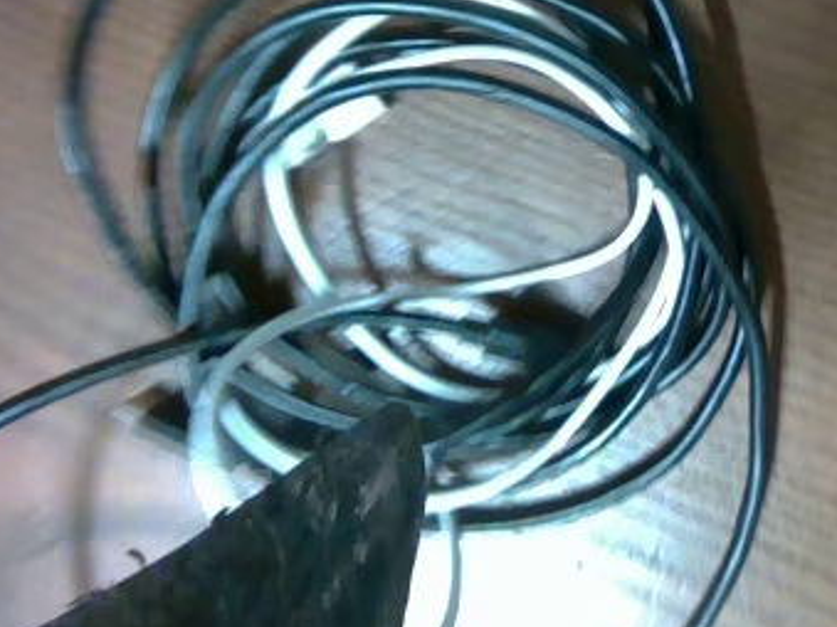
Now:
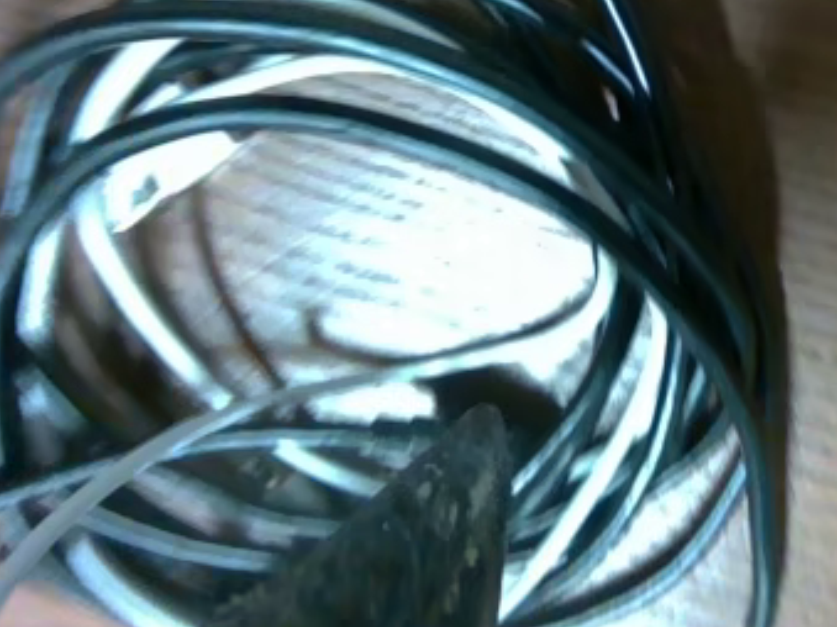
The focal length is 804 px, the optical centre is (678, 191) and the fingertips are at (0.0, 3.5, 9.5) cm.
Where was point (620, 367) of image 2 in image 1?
[639, 288]
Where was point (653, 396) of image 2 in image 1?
[666, 304]
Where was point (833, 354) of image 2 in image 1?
[818, 293]
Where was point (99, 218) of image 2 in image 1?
[280, 157]
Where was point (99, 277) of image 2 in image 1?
[265, 202]
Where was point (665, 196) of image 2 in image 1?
[694, 162]
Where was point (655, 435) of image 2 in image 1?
[663, 341]
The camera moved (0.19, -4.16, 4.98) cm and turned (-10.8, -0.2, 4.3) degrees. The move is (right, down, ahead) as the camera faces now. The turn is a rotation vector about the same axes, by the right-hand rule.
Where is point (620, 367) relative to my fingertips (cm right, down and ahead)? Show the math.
Same point in image 1: (639, 288)
Lens distortion: small
With the camera's turn undone = (639, 288) rotated by (10.8, 0.2, -4.3) degrees = (644, 139)
Disparity in y = 139 − 367 = -228 px
Pixels from centre = 139 − 191 = -52 px
Depth = (focal length × move down − pixels from centre × move ahead) / disparity = (804 × (-4.16) − (-52) × 4.98) / (-228) = (-3344.64 − (-258.96)) / (-228) = -3085.68 / (-228) = 13.5 cm
Right of the camera = (x − centre x) × depth / focal length = (620 − 678) × 13.5 / 804 = -1.0 cm
Down from the camera = (y − centre y) × depth / focal length = (367 − 191) × 13.5 / 804 = 3.0 cm
From the fingertips = (right, down, depth) − fingertips = (-1.0, 3.0, 13.5) − (0.0, 3.5, 9.5) = (-1.0, -0.5, 4.0) cm
Would closing now pinch that exact spot? no
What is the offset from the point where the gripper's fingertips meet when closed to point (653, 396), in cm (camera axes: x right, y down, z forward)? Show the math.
Same point in image 1: (666, 304)
Lens distortion: small
With the camera's turn undone = (666, 304) rotated by (10.8, 0.2, -4.3) degrees = (672, 152)
Disparity in y = 152 − 396 = -244 px
Pixels from centre = 152 − 191 = -39 px
Depth = (focal length × move down − pixels from centre × move ahead) / disparity = (804 × (-4.16) − (-39) × 4.98) / (-244) = (-3344.64 − (-194.22)) / (-244) = -3150.42 / (-244) = 12.9 cm
Right of the camera = (x − centre x) × depth / focal length = (653 − 678) × 12.9 / 804 = -0.4 cm
Down from the camera = (y − centre y) × depth / focal length = (396 − 191) × 12.9 / 804 = 3.3 cm
From the fingertips = (right, down, depth) − fingertips = (-0.4, 3.3, 12.9) − (0.0, 3.5, 9.5) = (-0.4, -0.2, 3.4) cm
Would closing now pinch that exact spot? no
